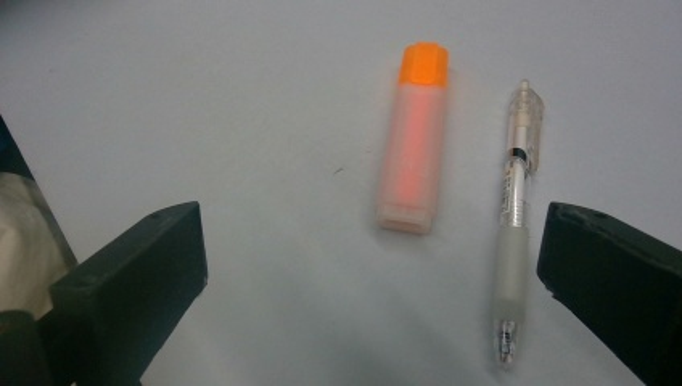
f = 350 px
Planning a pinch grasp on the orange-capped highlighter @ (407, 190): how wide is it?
24 mm wide.
